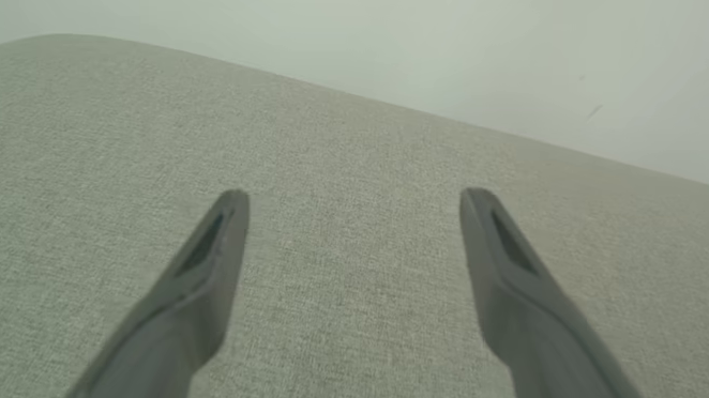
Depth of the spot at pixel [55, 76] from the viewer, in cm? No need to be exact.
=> I'd estimate 39 centimeters.
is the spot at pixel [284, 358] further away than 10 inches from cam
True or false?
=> False.
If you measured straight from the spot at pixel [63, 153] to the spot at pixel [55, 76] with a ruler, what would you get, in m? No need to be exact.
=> I get 0.13 meters.
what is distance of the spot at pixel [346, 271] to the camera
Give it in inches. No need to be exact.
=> It's about 10 inches away.
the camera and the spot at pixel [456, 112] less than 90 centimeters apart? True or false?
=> True.
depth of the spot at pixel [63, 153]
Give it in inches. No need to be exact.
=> I'd say 12 inches.
